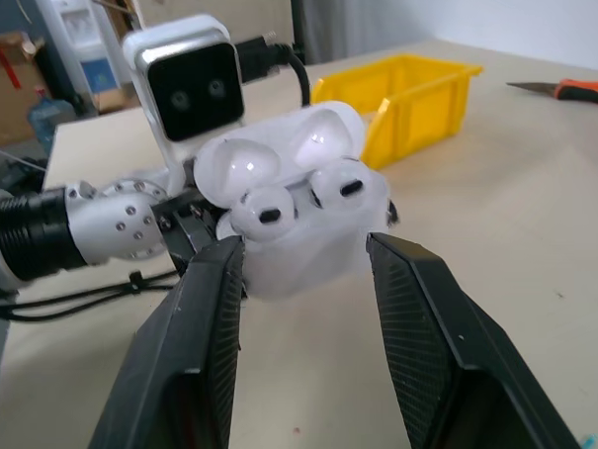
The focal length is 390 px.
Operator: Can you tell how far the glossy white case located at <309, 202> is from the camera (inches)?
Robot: About 5.0 in
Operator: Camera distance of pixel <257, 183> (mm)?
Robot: About 127 mm
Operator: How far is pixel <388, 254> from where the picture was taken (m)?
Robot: About 0.086 m
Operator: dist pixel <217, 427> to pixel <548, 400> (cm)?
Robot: About 5.0 cm
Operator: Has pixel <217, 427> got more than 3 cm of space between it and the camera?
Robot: Yes
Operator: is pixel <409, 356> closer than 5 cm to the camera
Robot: No
